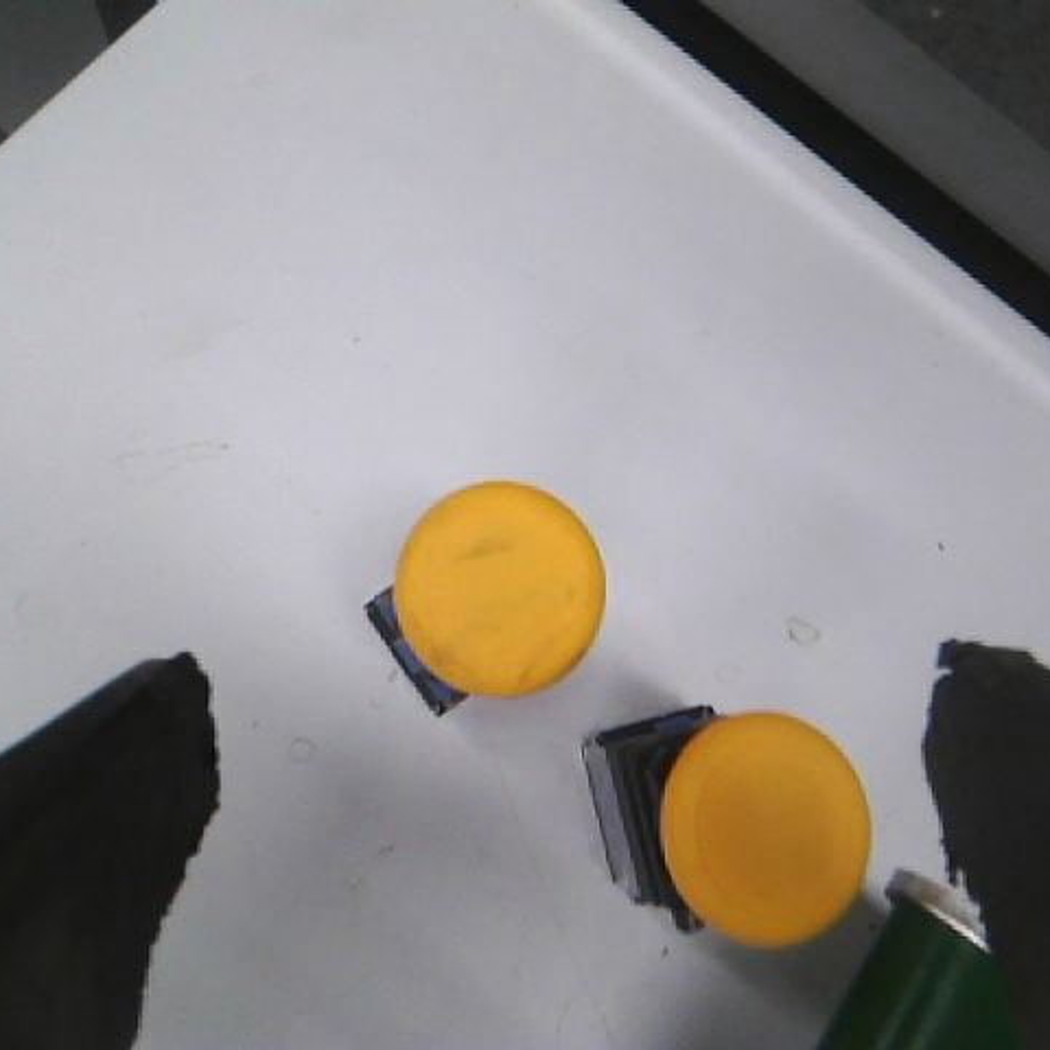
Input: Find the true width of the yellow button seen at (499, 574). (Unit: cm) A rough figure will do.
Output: 4
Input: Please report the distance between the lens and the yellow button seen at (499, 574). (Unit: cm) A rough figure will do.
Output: 19
